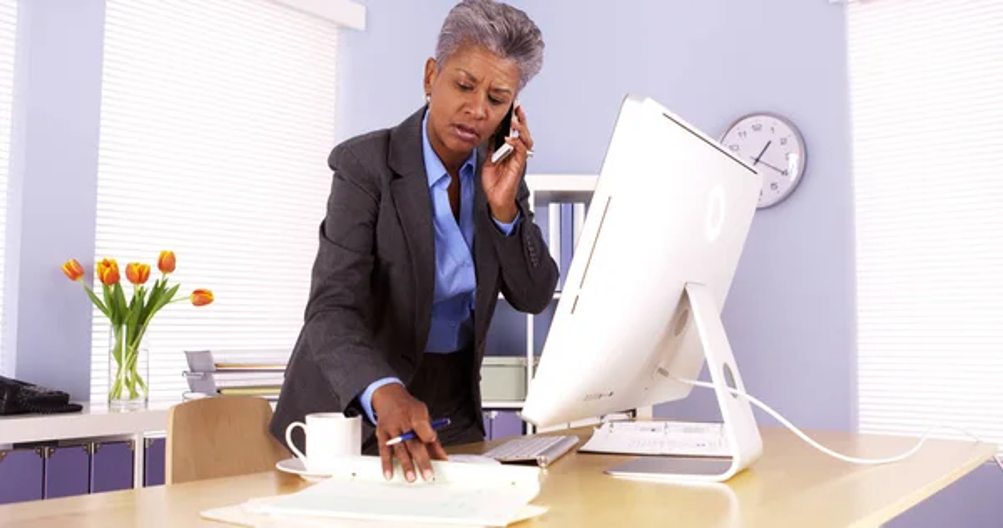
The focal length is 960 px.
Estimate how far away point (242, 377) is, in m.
3.28
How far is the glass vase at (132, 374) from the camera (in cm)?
303.7
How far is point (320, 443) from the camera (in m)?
1.27
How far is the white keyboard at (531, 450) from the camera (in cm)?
156.7
